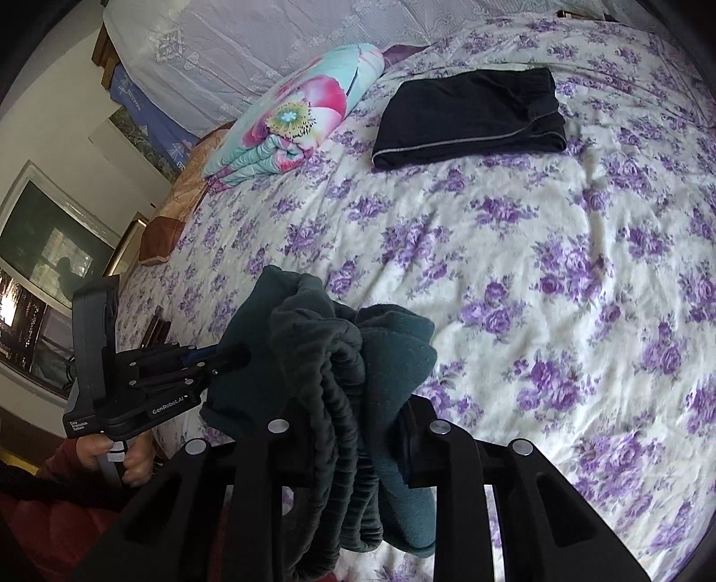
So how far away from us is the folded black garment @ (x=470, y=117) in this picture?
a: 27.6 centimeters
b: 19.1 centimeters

a: 27.6 centimeters

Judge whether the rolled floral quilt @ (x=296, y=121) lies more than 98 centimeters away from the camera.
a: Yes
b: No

b: No

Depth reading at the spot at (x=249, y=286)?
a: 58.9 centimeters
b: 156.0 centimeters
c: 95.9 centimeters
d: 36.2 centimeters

d: 36.2 centimeters

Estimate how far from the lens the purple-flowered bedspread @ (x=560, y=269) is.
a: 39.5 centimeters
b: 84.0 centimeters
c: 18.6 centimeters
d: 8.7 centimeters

c: 18.6 centimeters

